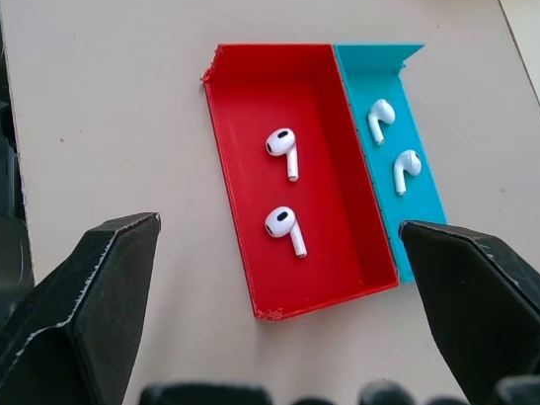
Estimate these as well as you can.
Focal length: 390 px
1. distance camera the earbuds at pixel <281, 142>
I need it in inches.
The depth is 8.8 in.
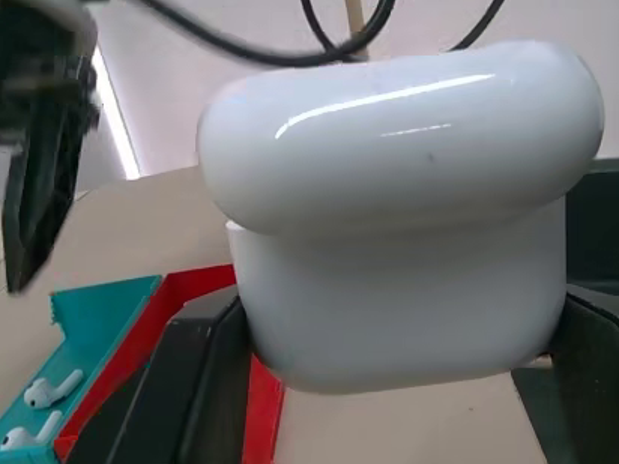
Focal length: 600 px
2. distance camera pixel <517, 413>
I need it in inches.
The depth is 8.8 in.
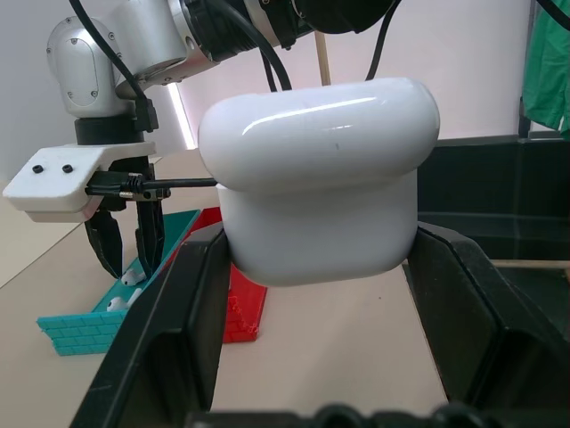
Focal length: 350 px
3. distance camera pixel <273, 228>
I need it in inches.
The depth is 3.3 in.
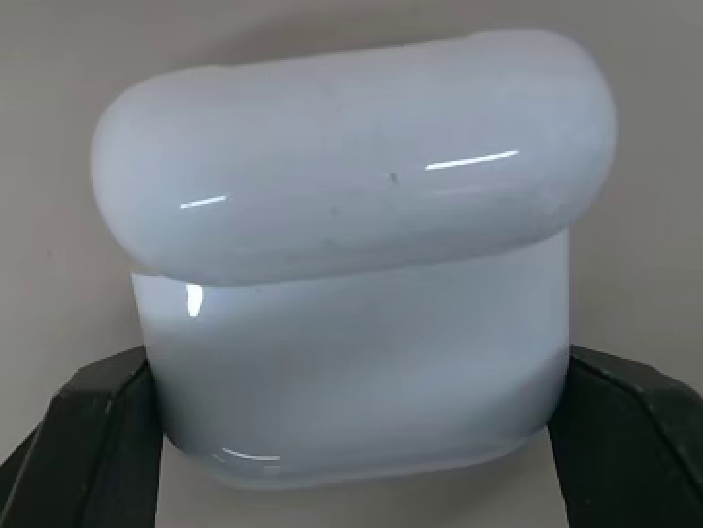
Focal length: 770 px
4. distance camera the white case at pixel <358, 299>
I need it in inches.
The depth is 3.2 in.
